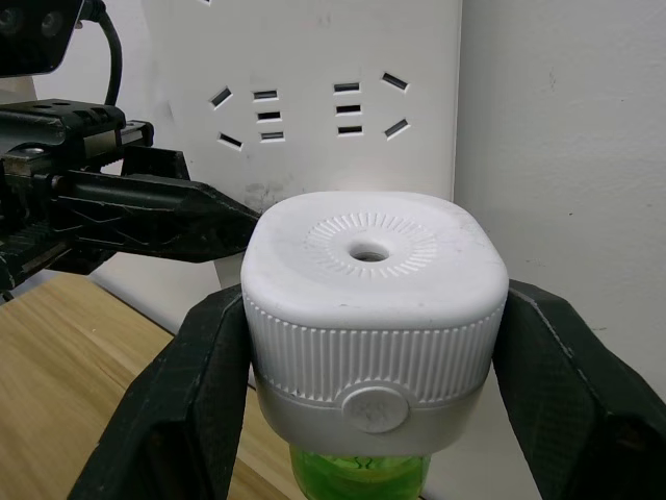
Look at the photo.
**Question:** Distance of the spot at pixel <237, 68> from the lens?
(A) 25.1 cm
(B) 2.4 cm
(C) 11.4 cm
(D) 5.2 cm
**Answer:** C

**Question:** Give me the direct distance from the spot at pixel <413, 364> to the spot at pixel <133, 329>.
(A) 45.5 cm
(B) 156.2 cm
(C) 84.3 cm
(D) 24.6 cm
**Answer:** A

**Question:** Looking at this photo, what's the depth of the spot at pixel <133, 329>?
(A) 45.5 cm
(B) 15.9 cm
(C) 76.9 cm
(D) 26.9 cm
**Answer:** A

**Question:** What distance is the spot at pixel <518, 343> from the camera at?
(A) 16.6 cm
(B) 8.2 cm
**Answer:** B

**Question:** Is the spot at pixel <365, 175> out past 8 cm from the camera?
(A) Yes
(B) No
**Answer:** A

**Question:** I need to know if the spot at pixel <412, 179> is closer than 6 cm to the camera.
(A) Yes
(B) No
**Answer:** B

